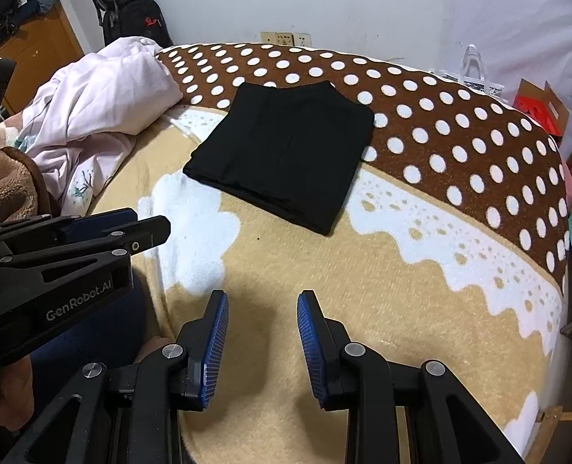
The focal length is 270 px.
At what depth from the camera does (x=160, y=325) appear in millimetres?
250

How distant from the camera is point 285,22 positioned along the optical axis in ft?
3.113

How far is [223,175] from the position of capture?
1.057 feet

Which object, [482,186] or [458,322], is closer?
[458,322]

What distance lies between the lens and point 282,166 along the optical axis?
0.319 metres

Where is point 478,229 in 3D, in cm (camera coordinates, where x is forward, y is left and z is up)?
(26.8, -23.3, 0.2)

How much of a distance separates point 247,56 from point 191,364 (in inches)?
21.98

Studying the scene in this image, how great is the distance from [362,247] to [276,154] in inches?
5.99

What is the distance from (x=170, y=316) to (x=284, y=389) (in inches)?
5.42

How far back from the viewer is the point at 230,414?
202mm

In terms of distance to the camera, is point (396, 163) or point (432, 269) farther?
point (396, 163)

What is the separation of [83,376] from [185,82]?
1.888ft

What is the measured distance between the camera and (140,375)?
0.063 m

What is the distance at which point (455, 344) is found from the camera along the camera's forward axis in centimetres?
21.4

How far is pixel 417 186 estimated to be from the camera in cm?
30.6

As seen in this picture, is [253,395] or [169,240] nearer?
[253,395]

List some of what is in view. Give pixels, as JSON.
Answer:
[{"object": "wooden door", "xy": [43, 41]}]

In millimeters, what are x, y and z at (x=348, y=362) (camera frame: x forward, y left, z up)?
(76, -20, -40)
